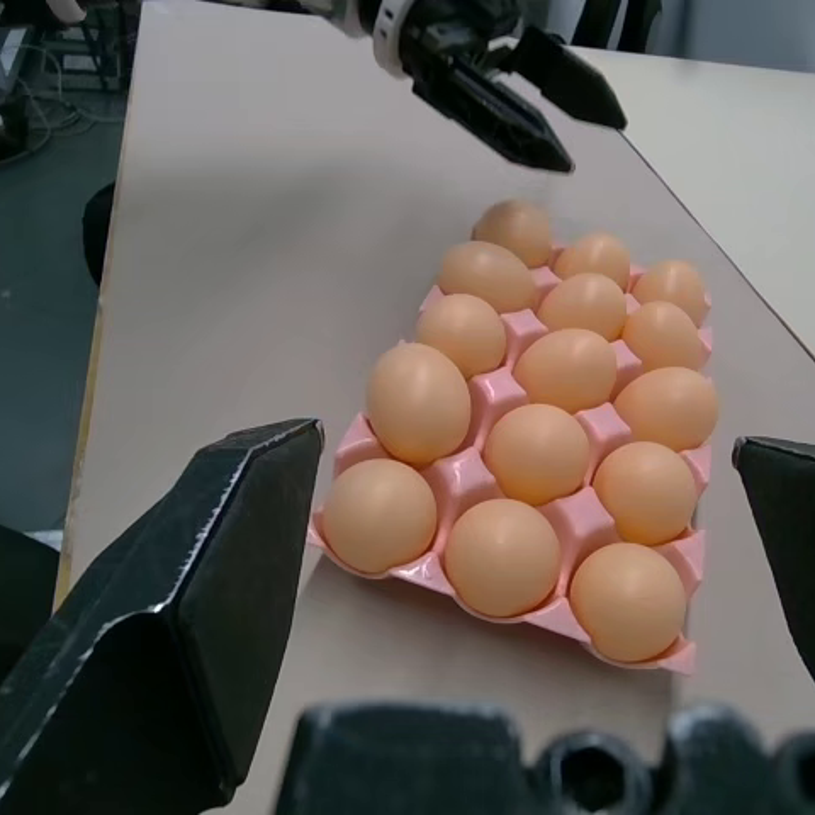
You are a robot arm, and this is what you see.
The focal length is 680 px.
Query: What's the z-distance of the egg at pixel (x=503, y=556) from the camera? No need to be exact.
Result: Close to 9 inches.
